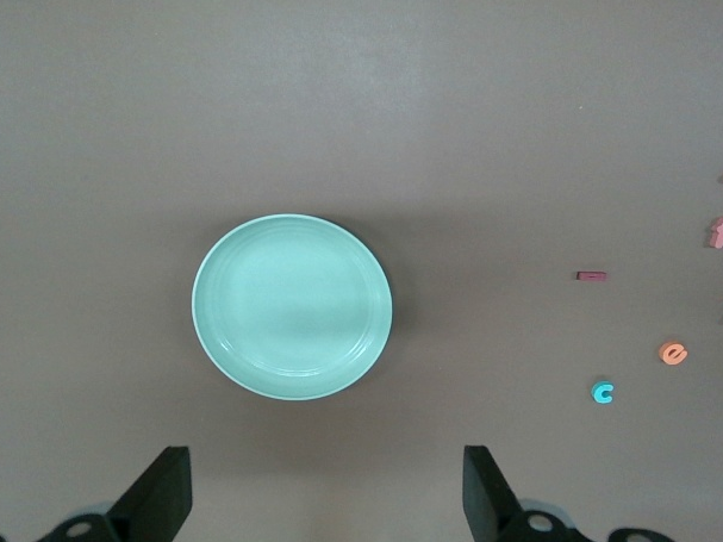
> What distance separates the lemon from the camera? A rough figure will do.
I can't tell, because I don't see any lemon.
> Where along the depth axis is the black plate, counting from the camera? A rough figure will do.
I don't see any black plate in this image.
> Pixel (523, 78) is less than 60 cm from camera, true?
Yes
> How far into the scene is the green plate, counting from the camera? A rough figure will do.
48 cm
